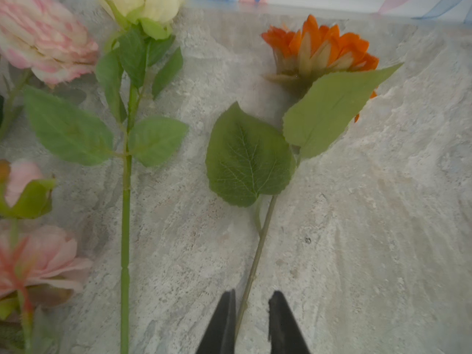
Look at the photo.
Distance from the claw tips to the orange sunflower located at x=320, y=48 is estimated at 161mm.
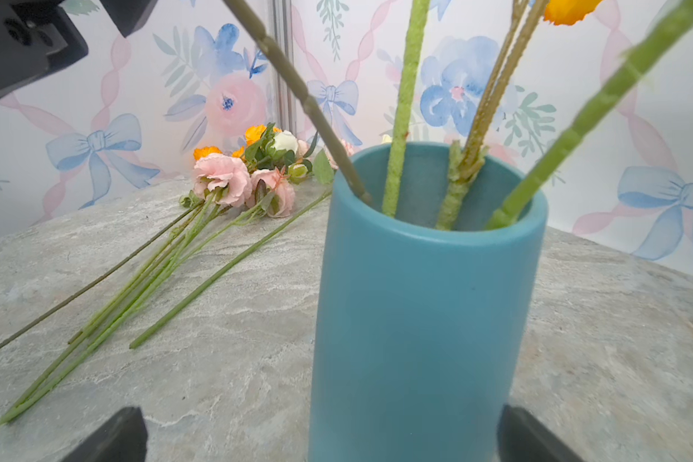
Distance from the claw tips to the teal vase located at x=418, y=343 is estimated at 42mm.
